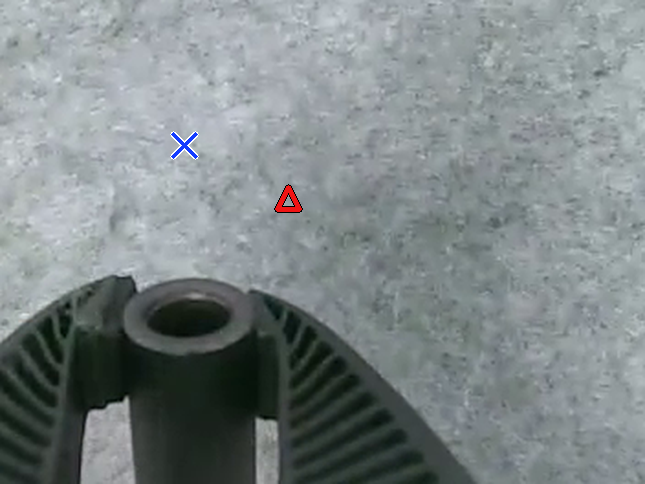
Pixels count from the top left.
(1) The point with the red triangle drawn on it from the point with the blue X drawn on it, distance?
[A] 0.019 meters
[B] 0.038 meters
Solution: [B]
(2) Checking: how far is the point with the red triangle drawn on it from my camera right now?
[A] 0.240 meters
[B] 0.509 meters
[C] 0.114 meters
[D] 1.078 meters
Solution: [A]
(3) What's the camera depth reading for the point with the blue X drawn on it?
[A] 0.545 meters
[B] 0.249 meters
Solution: [B]
